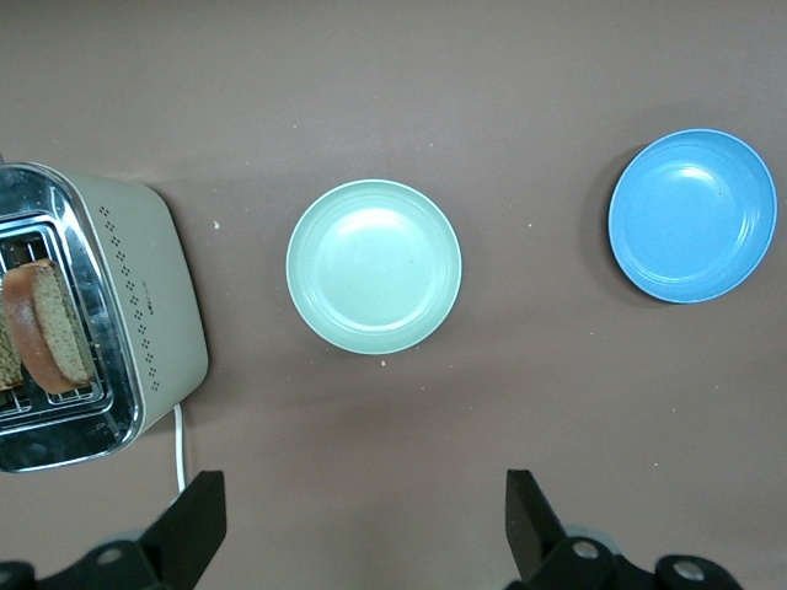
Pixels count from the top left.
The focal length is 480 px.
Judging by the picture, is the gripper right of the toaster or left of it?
Right.

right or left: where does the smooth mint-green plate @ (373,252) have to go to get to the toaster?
Left.

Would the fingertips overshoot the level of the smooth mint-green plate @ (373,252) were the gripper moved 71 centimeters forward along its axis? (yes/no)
Yes.

